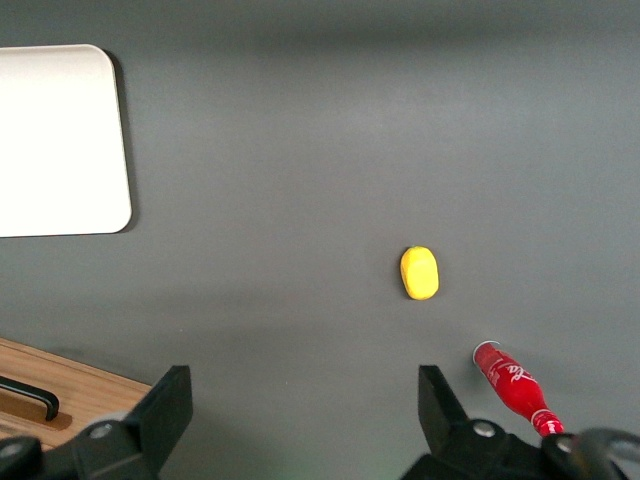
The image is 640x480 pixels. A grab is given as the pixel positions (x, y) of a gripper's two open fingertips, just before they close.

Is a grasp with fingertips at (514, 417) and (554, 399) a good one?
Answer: Yes

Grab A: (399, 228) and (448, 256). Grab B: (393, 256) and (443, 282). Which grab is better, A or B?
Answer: B

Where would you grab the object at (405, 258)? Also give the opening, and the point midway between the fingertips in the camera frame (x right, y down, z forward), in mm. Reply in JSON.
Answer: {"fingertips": [[394, 277], [439, 264]], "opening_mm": 72, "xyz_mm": [139, 46, 580]}

